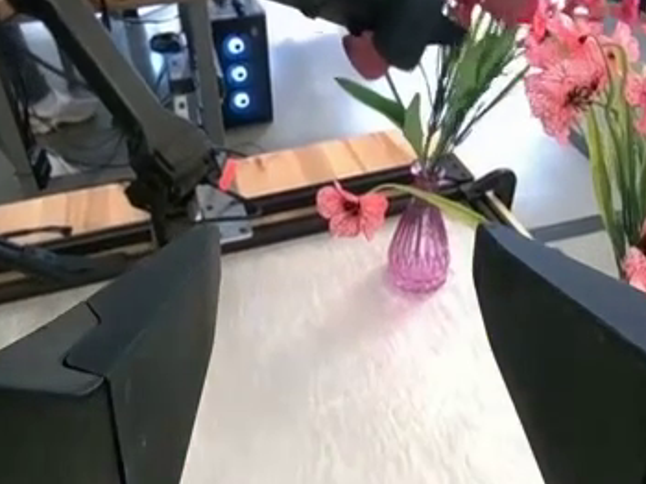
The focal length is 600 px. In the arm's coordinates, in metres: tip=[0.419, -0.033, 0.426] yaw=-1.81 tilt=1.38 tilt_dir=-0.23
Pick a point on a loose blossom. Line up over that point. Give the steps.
Loose blossom: at (355, 209)
Going straight down, the gripper lands: below the image
Error right in the image ~ 0.009 m
Error up in the image ~ 0.162 m
Image right, in the arm's axes = (cos(yaw), sin(yaw)) = (cos(-1.81), sin(-1.81)) = (-0.237, -0.972)
Image up, in the arm's axes = (-sin(yaw), cos(yaw)) = (0.972, -0.237)
Move = error right * image right + error up * image up = 0.009 * (-0.237, -0.972) + 0.162 * (0.972, -0.237) = (0.155, -0.047) m
Goal = tip + move = (0.419, -0.033) + (0.155, -0.047) = (0.574, -0.080) m
Distance to move = sqrt(0.155**2 + (-0.047)**2) = 0.162 m
Already lined up (within 0.02 m)? 0.162 >= 0.02, so no
